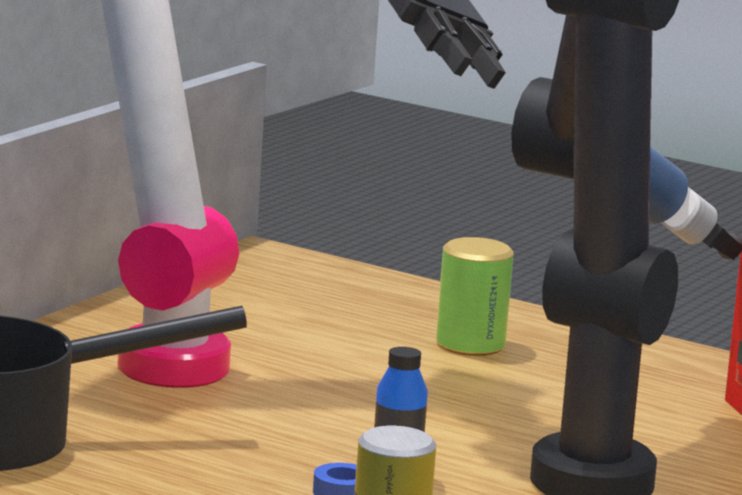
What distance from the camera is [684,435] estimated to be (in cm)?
284.6

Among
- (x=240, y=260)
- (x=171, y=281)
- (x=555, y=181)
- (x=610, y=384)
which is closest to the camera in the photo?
(x=610, y=384)

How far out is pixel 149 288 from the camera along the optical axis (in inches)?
112.67

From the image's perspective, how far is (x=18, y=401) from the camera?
262.0 centimetres

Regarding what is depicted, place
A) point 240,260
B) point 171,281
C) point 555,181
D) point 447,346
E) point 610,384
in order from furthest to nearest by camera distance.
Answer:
point 555,181, point 240,260, point 447,346, point 171,281, point 610,384

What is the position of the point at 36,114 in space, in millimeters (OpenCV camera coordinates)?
(-789, -315, 6831)

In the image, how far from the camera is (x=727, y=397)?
2943 mm

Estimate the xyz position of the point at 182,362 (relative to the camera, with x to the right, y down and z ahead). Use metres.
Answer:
(-0.187, 0.114, 2.867)

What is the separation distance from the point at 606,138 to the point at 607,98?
0.126 ft

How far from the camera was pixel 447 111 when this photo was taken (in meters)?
7.842

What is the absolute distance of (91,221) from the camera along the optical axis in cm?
310.6

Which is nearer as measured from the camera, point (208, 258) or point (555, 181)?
point (208, 258)

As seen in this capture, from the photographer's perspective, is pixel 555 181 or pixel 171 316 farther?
pixel 555 181

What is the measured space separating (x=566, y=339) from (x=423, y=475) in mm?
713

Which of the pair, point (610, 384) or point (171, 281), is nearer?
point (610, 384)

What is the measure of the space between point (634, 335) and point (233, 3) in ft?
16.091

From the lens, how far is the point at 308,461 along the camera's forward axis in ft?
8.888

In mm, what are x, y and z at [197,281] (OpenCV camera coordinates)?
(-171, 33, 2848)

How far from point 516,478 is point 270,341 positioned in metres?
0.427

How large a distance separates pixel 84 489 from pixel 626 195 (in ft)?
1.815

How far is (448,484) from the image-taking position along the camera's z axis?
8.780 ft

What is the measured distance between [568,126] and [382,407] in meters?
0.310

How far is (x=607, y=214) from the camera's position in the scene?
2.572m
